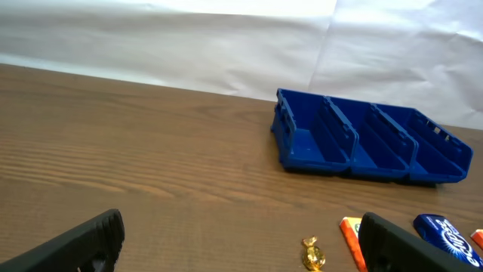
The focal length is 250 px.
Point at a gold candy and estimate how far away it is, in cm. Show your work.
Pixel: (312, 255)
Opposite edges: (303, 253), (323, 253)
Size in the image = 323 - 303 = 20 px
Physical size: about 2.2 cm
Distance from the camera = focal length * physical size / size in the image = 250 * 2.2 / 20 = 27.5 cm
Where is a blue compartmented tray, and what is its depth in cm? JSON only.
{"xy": [391, 140], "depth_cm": 41.5}
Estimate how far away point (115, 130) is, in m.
0.414
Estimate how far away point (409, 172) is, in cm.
37.8
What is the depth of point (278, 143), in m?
0.429
